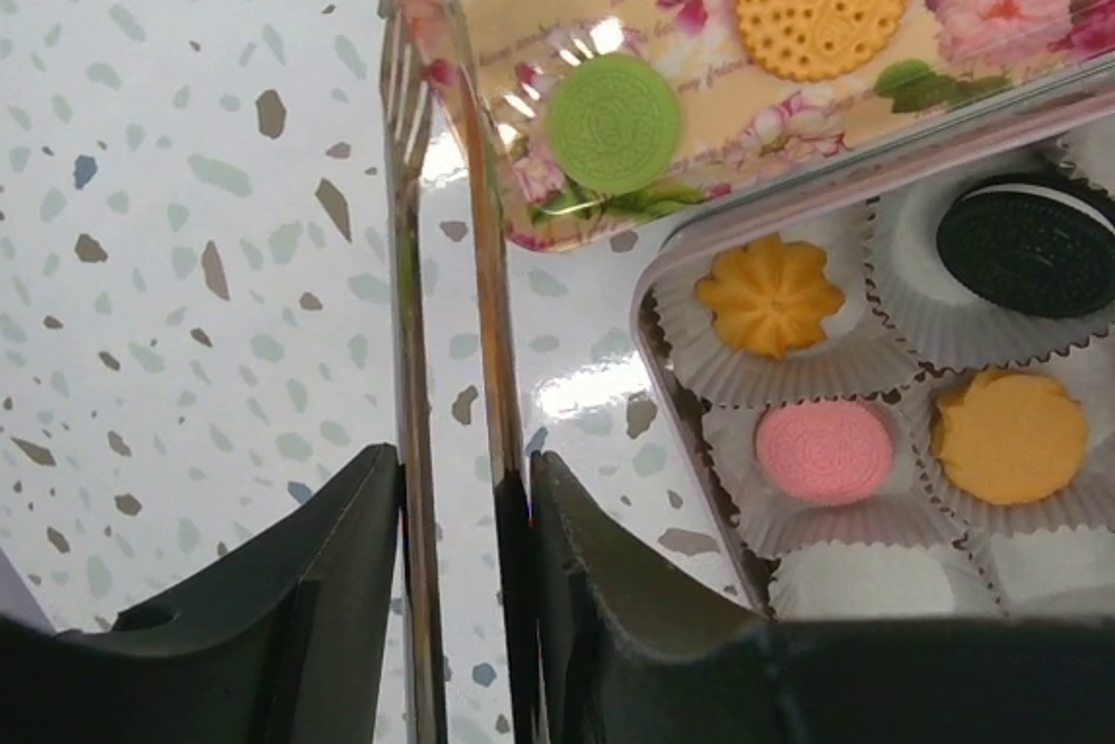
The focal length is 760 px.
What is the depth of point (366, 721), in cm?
10.8
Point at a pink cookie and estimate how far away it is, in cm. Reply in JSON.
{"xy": [827, 452], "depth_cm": 26.0}
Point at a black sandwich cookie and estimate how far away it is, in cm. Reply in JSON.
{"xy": [1026, 242], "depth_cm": 20.1}
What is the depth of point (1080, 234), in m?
0.188
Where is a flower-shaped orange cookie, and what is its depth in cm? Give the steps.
Pixel: (767, 291)
Endpoints: (715, 322), (823, 274)
Span in pixels = √((823 - 715)² + (322 - 274)²) = 118 px
Real span ≈ 3.7 cm
Distance = focal length · real span / span in pixels = 760 · 3.7 / 118 = 23.8 cm
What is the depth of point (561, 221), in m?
0.272
